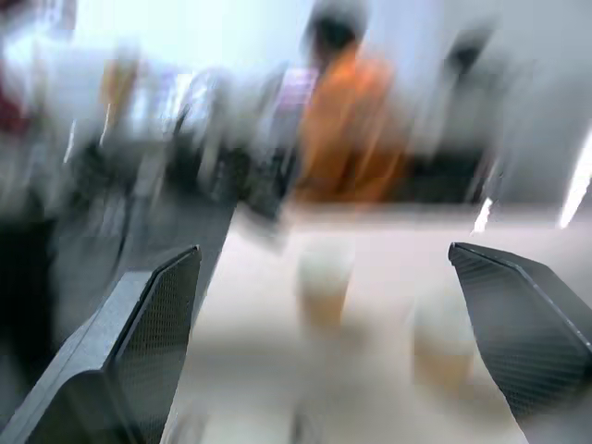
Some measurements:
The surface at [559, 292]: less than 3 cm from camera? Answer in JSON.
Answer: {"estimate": false}
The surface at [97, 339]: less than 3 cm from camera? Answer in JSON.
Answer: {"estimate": false}
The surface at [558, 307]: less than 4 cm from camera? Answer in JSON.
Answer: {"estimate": false}
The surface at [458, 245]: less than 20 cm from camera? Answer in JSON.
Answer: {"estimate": true}
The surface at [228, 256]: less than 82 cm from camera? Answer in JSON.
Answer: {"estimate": true}
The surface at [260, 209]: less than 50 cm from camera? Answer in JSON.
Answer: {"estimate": true}
